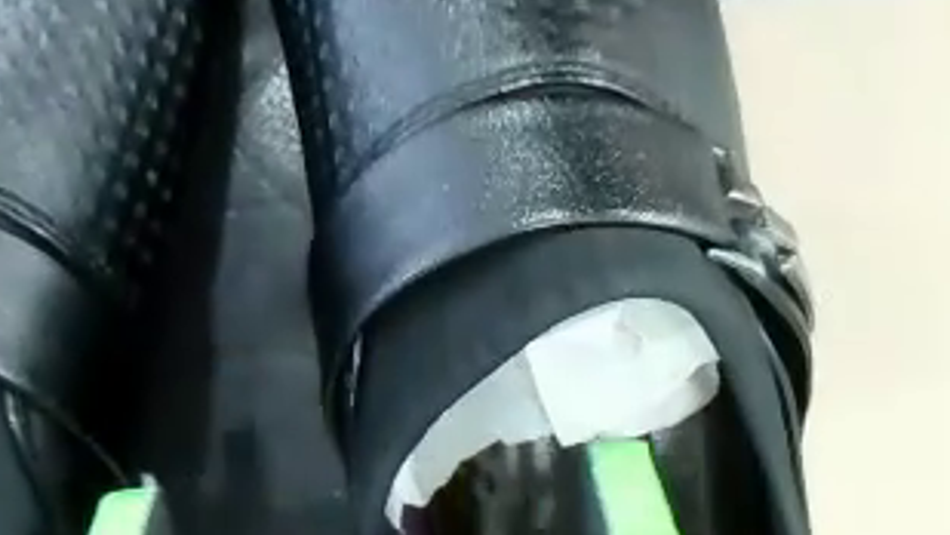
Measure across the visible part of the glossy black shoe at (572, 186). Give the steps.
Actual size ≈ 6.5 cm
Edge pixels: (316, 244), (739, 149)
Size in the image = √((739 − 316)² + (244 − 149)²) = 434 px
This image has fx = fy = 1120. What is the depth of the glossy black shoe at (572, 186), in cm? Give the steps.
Distance = focal length × actual size ÷ size in the image = 1120 × 6.5 ÷ 434 = 16.8 cm
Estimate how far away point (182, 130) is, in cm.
20.1
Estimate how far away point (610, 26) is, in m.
0.163
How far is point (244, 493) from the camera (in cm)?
24.1
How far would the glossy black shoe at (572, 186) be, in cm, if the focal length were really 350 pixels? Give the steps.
Distance = focal length × actual size ÷ size in the image = 350 × 6.5 ÷ 434 = 5.2 cm
